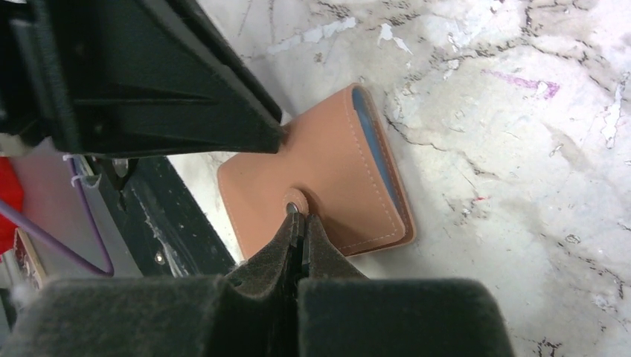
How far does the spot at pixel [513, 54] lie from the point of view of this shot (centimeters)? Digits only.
11.8
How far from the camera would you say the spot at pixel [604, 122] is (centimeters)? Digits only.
10.5
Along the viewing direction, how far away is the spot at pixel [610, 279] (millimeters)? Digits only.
108
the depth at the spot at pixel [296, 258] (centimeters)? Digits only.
9.8
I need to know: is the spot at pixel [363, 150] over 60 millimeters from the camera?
Yes.
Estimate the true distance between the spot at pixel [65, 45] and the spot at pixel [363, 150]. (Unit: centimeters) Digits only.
10.8
